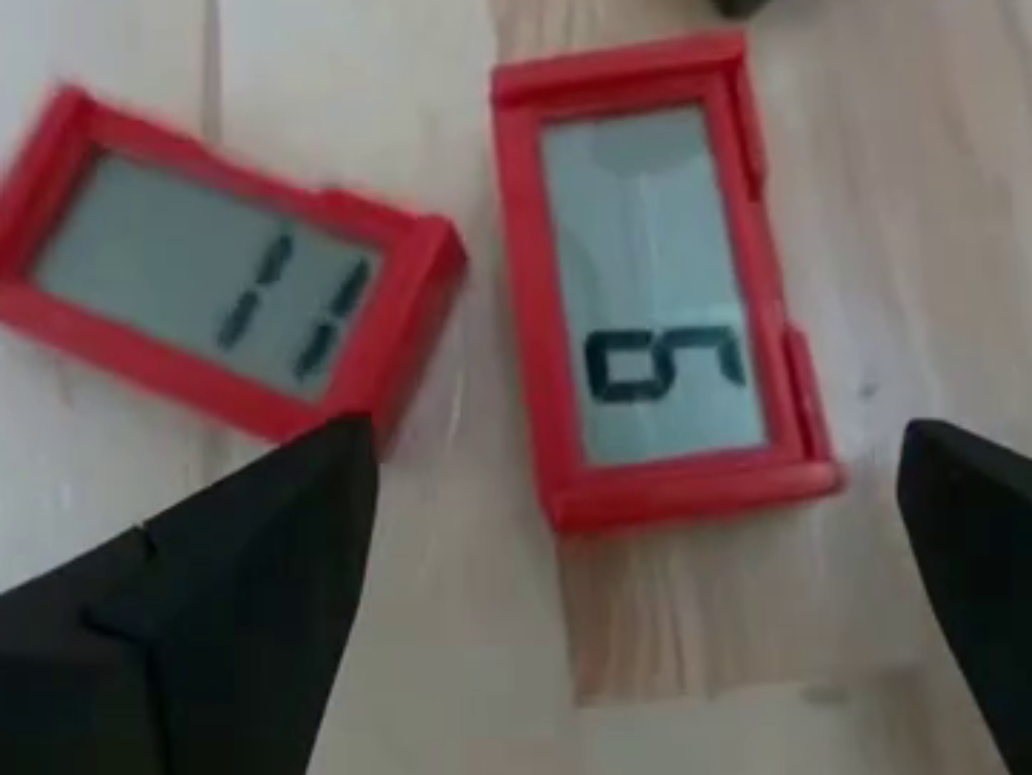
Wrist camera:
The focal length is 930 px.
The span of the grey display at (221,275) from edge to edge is 2.2cm.
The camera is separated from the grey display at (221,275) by 12.3cm.
